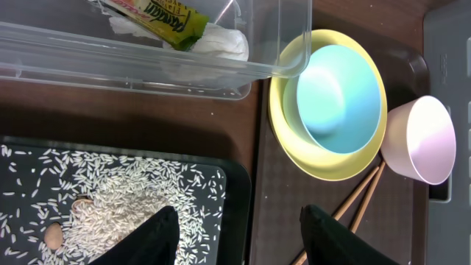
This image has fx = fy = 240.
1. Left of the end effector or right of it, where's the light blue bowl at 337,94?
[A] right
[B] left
[A] right
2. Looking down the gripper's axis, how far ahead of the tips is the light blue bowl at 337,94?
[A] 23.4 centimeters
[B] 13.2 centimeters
[A] 23.4 centimeters
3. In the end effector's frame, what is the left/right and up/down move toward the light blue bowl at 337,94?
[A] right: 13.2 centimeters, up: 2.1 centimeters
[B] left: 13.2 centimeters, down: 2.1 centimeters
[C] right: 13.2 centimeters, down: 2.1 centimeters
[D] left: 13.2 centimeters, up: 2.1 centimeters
[C] right: 13.2 centimeters, down: 2.1 centimeters
